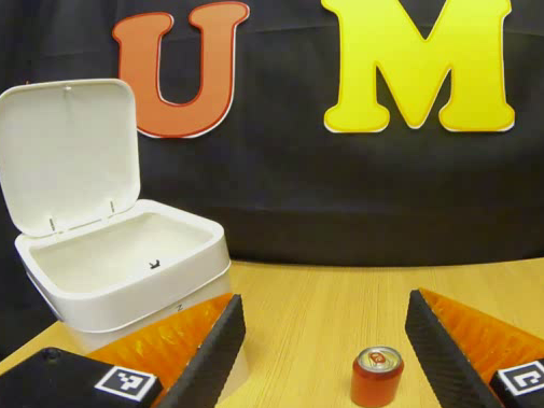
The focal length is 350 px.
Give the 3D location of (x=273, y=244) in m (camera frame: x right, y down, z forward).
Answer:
(0.001, 0.100, 0.737)

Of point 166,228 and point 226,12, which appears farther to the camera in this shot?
point 226,12

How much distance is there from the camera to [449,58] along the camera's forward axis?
0.483 meters

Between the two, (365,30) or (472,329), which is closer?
(472,329)

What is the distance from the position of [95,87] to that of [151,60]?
1.014 ft

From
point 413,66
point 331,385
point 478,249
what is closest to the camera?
point 331,385

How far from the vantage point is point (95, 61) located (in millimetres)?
652

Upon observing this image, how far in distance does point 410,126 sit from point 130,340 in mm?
569

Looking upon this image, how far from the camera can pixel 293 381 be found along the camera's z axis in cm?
46.1

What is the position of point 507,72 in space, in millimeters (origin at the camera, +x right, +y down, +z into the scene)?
(414, -254, 460)

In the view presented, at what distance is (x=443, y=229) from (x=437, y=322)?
1.939 feet

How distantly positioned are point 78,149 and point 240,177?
342 mm

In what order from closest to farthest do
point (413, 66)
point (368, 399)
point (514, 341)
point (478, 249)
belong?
point (514, 341), point (368, 399), point (413, 66), point (478, 249)

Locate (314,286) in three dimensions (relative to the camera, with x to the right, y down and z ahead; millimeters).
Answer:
(82, 199, 701)

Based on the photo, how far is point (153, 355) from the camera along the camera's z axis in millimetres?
101

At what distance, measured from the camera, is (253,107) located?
61.1cm

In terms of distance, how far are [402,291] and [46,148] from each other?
0.665 m

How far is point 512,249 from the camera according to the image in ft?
1.993

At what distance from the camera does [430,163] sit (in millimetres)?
566

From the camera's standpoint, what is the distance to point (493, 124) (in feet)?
1.664

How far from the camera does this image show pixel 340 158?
605mm

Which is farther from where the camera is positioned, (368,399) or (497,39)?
(497,39)

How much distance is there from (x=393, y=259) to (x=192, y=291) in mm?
505
